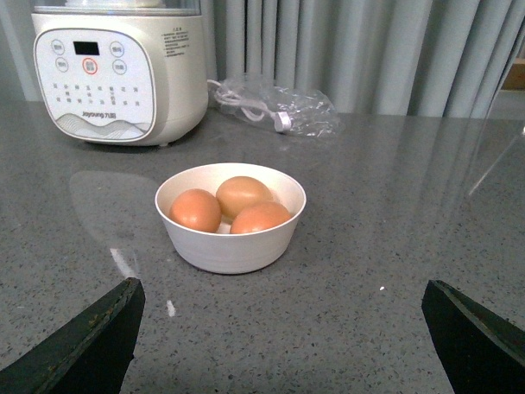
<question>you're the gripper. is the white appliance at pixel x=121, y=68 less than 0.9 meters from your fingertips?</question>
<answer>Yes.</answer>
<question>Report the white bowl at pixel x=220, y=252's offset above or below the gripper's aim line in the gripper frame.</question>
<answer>Down: 7.5 centimeters.</answer>
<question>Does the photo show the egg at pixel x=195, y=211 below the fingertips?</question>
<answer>No.</answer>
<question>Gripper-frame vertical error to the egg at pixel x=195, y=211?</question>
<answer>Down: 6.4 centimeters.</answer>
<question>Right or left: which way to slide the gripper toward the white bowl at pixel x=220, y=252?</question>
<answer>Left.</answer>
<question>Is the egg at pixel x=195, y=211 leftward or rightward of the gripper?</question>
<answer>Left.</answer>
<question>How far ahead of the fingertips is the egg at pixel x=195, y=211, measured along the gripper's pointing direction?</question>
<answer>Roughly 15.5 centimeters.</answer>
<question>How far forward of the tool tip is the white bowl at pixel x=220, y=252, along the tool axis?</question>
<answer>Roughly 11.8 centimeters.</answer>
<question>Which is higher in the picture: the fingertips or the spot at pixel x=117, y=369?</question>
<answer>The fingertips.</answer>
